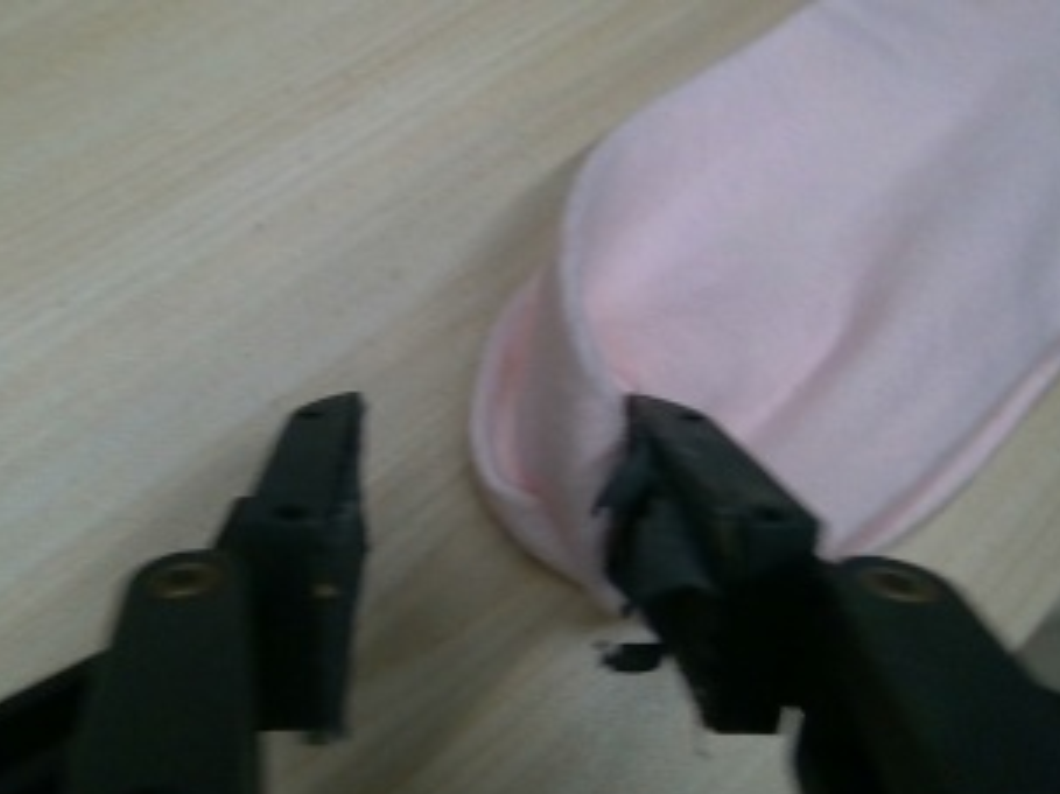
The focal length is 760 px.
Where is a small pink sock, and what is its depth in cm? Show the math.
Location: (865, 222)
Endpoints: (670, 98), (1004, 432)
Size in the image = √((1004 − 670)² + (432 − 98)²) = 472 px
Physical size ≈ 8.4 cm
Depth = focal length × physical size / size in the image = 760 × 8.4 / 472 = 13.5 cm
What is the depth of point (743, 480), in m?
0.079
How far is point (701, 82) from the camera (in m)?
0.136
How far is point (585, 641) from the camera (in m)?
0.117
